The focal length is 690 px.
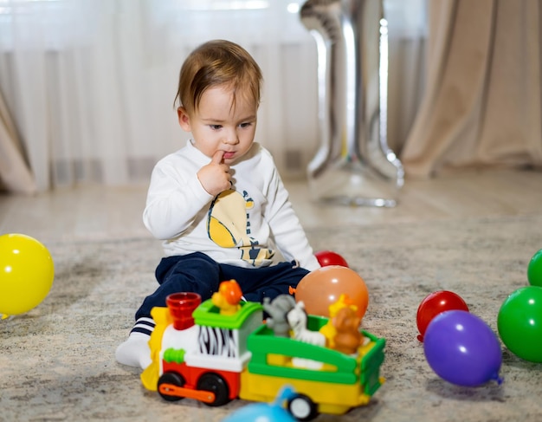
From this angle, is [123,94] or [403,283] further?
[123,94]

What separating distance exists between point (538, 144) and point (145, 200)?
5.58 feet

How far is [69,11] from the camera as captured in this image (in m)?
2.75

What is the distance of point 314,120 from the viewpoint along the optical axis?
118 inches

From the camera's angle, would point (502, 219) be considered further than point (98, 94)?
No

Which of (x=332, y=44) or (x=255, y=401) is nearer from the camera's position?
(x=255, y=401)

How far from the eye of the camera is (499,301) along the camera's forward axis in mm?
1479

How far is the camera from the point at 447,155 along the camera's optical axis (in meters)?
3.07

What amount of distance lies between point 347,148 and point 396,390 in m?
1.50

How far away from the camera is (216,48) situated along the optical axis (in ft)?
4.25

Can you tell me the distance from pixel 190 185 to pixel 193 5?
172 cm

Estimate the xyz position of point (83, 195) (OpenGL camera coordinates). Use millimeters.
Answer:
(-758, 63, -2770)

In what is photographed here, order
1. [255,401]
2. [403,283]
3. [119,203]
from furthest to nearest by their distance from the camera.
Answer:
[119,203]
[403,283]
[255,401]

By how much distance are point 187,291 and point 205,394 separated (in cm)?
26

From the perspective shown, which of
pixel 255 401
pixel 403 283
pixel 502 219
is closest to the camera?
pixel 255 401

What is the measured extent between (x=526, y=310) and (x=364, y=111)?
1.42m

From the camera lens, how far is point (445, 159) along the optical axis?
3.07 meters

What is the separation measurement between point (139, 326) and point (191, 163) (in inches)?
13.5

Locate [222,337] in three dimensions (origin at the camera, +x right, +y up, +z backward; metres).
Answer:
(-0.07, -0.19, -1.00)

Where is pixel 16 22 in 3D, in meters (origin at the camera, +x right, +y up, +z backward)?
(-1.00, 0.74, -2.69)

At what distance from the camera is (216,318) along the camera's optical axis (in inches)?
39.2

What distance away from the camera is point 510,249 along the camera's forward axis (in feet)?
6.19

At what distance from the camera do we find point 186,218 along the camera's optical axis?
49.9 inches
